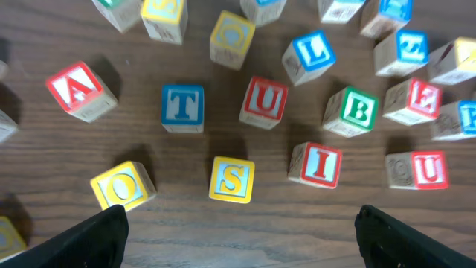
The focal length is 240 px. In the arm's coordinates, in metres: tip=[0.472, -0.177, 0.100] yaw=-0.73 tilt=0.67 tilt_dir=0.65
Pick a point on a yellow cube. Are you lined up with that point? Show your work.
Yellow cube: pixel (123, 186)
Where the gripper would land, going straight down: (221, 203)
Gap right in the picture ≈ -0.067 m
Gap up in the picture ≈ 0.011 m
Picture right, in the arm's axes = (cos(yaw), sin(yaw)) = (cos(-0.73), sin(-0.73)) = (0.745, -0.667)
Picture up, in the arm's axes = (-sin(yaw), cos(yaw)) = (0.667, 0.745)
Move = gap right × picture right + gap up × picture up = -0.067 × (0.745, -0.667) + 0.011 × (0.667, 0.745) = (-0.043, 0.053) m
New position = tip + move = (0.472, -0.177) + (-0.043, 0.053) = (0.429, -0.124) m
Distance to move = √((-0.043)² + 0.053²) = 0.068 m
Lined up (within 0.02 m)? 0.068 ≥ 0.02, so no
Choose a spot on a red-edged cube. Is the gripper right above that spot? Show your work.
Red-edged cube: pixel (316, 159)
Where the gripper would land, going straight down: (221, 203)
Gap right in the picture ≈ 0.072 m
Gap up in the picture ≈ 0.034 m
Picture right, in the arm's axes = (cos(yaw), sin(yaw)) = (cos(-0.73), sin(-0.73)) = (0.745, -0.667)
Picture up, in the arm's axes = (-sin(yaw), cos(yaw)) = (0.667, 0.745)
Move = gap right × picture right + gap up × picture up = 0.072 × (0.745, -0.667) + 0.034 × (0.667, 0.745) = (0.076, -0.023) m
New position = tip + move = (0.472, -0.177) + (0.076, -0.023) = (0.548, -0.200) m
Distance to move = √(0.076² + (-0.023)²) = 0.079 m
Lined up (within 0.02 m)? 0.079 ≥ 0.02, so no
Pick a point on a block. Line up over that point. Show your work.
Block: pixel (233, 170)
Where the gripper would land, going straight down: (221, 203)
Gap right in the picture ≈ 0.008 m
Gap up in the picture ≈ 0.024 m
Picture right, in the arm's axes = (cos(yaw), sin(yaw)) = (cos(-0.73), sin(-0.73)) = (0.745, -0.667)
Picture up, in the arm's axes = (-sin(yaw), cos(yaw)) = (0.667, 0.745)
Move = gap right × picture right + gap up × picture up = 0.008 × (0.745, -0.667) + 0.024 × (0.667, 0.745) = (0.022, 0.013) m
New position = tip + move = (0.472, -0.177) + (0.022, 0.013) = (0.494, -0.164) m
Distance to move = √(0.022² + 0.013²) = 0.026 m
Lined up already (within 0.02 m)? 0.026 ≥ 0.02, so no
